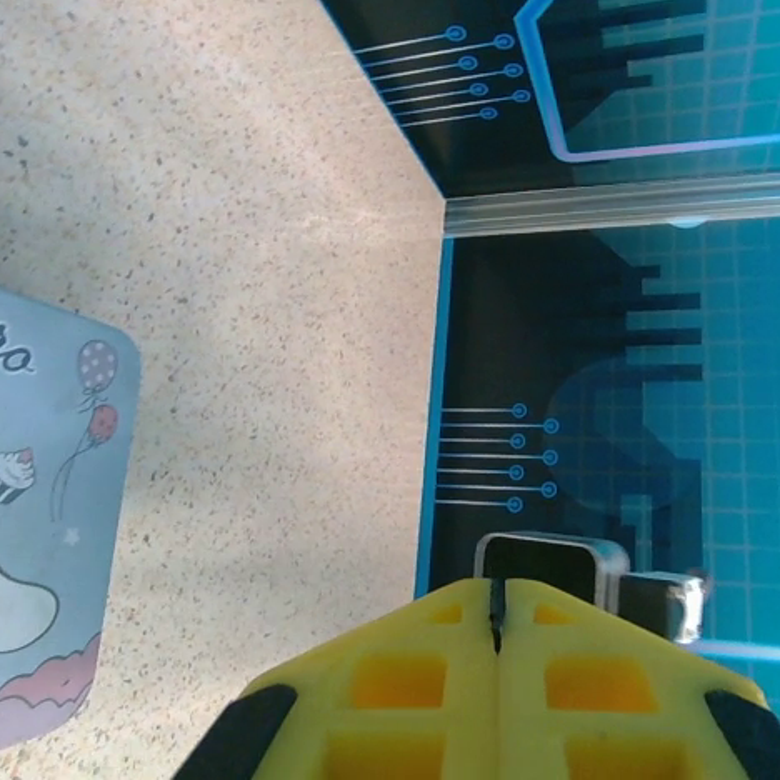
(1) Straight-line distance, gripper fingertips to the pale lavender rectangular cartoon tin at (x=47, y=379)? Answer in cm.
Solution: 17.4 cm
